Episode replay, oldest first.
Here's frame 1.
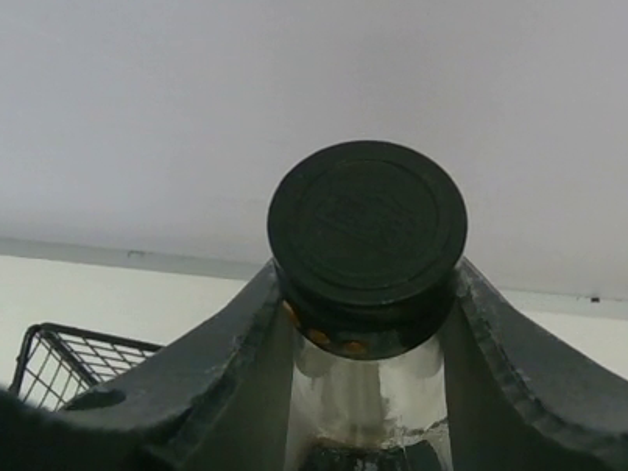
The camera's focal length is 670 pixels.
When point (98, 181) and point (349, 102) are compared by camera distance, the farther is point (98, 181).
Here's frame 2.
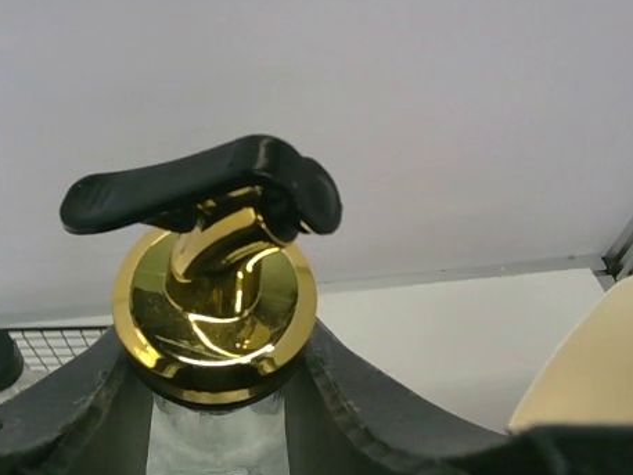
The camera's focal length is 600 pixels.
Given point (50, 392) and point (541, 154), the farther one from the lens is point (541, 154).
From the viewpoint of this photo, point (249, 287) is 109 millimetres away.
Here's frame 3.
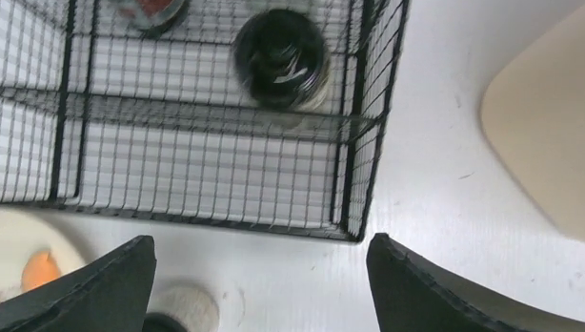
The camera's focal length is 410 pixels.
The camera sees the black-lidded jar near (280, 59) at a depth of 233 millimetres.
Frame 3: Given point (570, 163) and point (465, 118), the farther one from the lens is point (465, 118).
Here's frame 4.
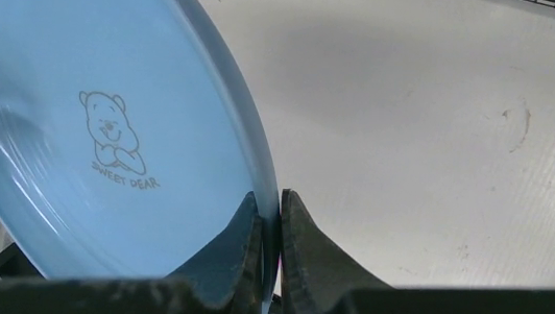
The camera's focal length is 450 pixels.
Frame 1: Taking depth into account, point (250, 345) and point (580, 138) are 366 millimetres apart.
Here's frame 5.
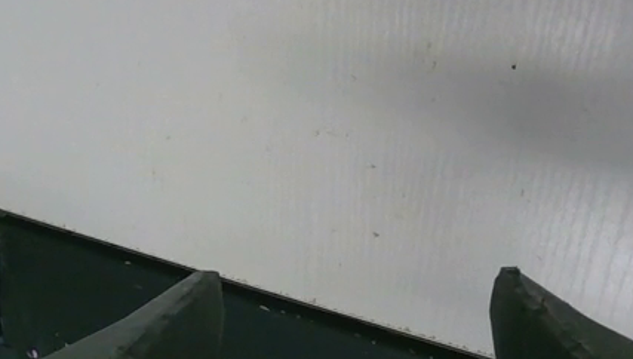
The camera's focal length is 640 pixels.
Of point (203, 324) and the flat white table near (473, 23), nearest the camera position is point (203, 324).
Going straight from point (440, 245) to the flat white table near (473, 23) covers 88 millimetres.
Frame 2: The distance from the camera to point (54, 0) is 399 millimetres.
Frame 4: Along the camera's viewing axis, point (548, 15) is 338 millimetres out.
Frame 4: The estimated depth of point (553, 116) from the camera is 341 millimetres.
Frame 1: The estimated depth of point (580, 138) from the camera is 407 millimetres.
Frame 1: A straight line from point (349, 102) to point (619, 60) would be 161 millimetres long.
